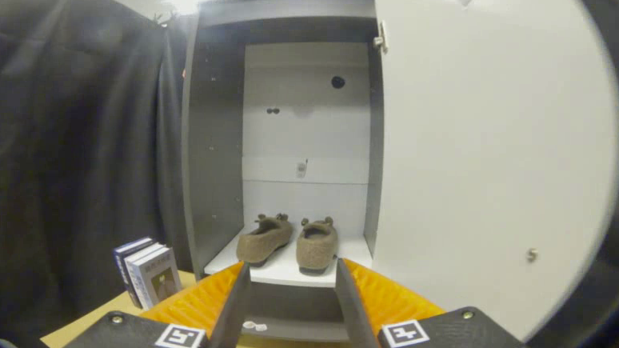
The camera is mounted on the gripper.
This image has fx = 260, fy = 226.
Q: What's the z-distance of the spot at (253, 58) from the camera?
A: 68.3 cm.
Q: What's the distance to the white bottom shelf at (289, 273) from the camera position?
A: 49.4 cm.
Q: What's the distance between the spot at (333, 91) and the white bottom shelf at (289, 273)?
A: 53.7 cm.
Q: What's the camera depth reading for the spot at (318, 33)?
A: 49.8 cm.
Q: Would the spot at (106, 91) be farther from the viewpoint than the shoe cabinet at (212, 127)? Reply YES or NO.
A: YES.
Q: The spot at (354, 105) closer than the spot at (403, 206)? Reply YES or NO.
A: NO.
